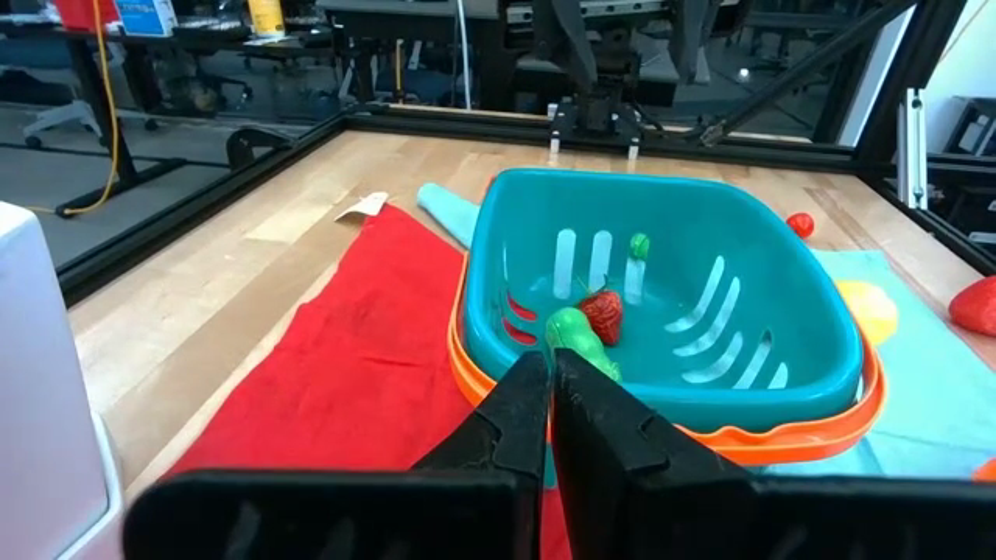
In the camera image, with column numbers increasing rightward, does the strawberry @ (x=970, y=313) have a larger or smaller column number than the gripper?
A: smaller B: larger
B
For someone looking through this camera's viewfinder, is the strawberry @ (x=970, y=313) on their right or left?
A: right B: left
A
